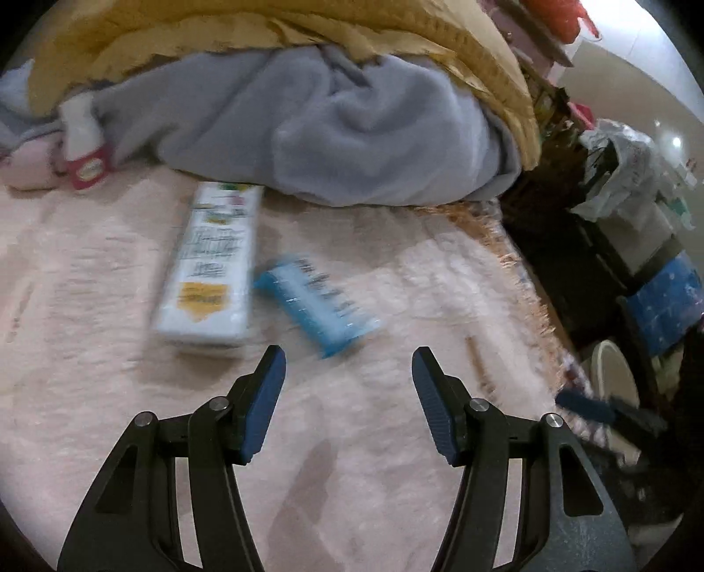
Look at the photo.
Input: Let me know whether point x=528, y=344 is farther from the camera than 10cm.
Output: Yes.
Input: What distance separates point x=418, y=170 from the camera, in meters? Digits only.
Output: 0.186
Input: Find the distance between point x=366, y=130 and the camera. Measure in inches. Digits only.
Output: 6.2
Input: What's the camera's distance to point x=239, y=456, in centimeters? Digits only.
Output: 6.1
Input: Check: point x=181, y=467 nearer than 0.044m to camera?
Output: No.
